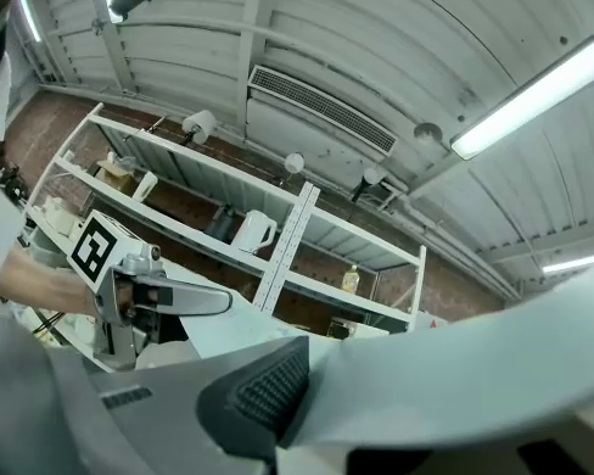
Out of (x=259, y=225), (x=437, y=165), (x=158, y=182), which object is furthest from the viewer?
(x=158, y=182)

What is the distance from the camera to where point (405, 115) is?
1198mm

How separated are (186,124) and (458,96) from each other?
6.386ft

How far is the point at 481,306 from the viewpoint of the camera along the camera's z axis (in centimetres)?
209.2

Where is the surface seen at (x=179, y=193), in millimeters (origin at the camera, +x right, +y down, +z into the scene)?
(-1086, -410, 1566)

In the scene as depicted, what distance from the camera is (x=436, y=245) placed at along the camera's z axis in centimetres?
189.9

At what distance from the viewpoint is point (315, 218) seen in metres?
1.19

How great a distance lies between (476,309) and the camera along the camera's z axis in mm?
2034

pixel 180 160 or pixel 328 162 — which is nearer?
pixel 180 160

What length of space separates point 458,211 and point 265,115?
7.860 ft

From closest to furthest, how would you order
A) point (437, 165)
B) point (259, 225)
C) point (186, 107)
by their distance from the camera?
point (259, 225), point (437, 165), point (186, 107)

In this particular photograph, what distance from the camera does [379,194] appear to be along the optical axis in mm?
1866

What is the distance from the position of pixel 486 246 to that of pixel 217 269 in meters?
3.61

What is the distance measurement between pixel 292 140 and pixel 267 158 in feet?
1.36

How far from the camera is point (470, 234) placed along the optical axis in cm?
194.3

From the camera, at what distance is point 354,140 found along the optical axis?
138.1 centimetres

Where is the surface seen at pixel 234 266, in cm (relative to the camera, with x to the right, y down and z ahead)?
(-52.0, 23.2, 148.9)

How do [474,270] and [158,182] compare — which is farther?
[474,270]

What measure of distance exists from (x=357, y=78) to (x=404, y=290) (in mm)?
2133

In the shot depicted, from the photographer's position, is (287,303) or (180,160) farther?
(287,303)

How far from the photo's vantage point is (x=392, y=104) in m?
1.18

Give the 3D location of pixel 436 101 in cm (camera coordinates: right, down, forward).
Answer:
(100.7, -106.1, 96.6)

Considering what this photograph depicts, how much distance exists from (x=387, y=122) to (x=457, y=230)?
1888mm
